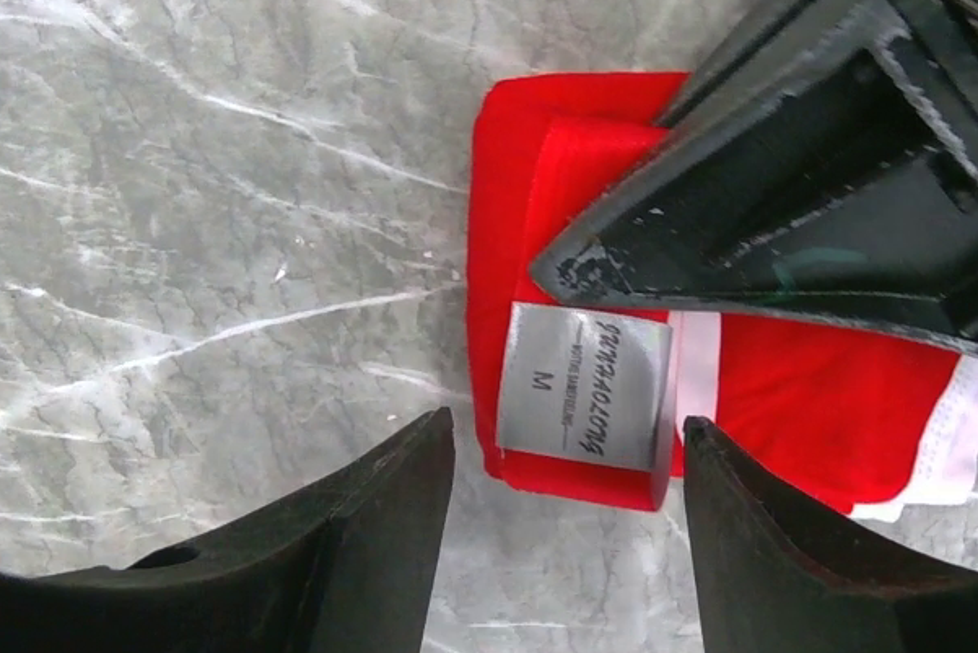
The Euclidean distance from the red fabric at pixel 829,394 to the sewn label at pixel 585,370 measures 7.0 centimeters.
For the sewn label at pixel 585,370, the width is 3.4 centimeters.
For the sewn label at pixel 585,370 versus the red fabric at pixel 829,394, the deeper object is the red fabric.
